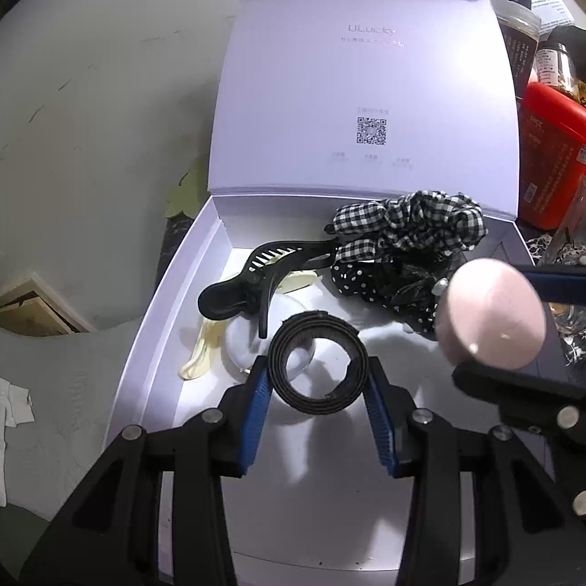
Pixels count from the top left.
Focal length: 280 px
<question>Would tapping the pink compact from the left move it closer to the middle of the image?</question>
<answer>No</answer>
<question>If the camera swivels sideways, in which direction, right or left, is the pink compact lost before it is ever centred?</question>
<answer>Left</answer>
